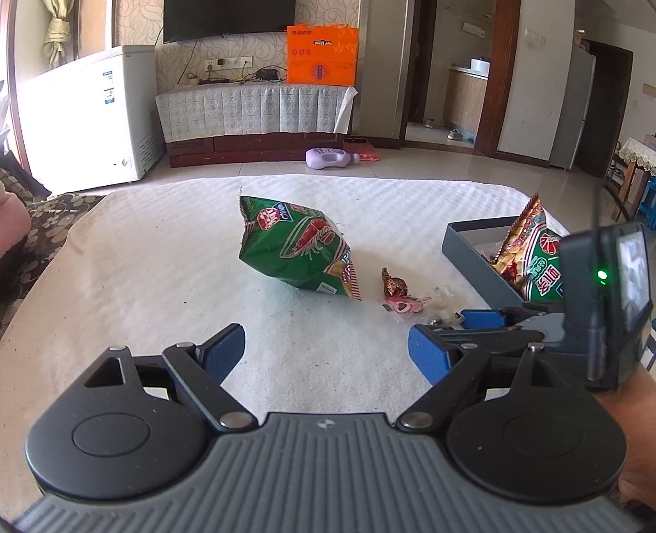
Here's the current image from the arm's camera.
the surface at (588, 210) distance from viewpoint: 185.1 cm
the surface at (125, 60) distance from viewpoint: 115.4 cm
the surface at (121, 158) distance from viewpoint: 147.2 cm
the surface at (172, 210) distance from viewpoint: 43.9 cm
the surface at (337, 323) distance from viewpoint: 28.4 cm
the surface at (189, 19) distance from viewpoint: 146.6 cm
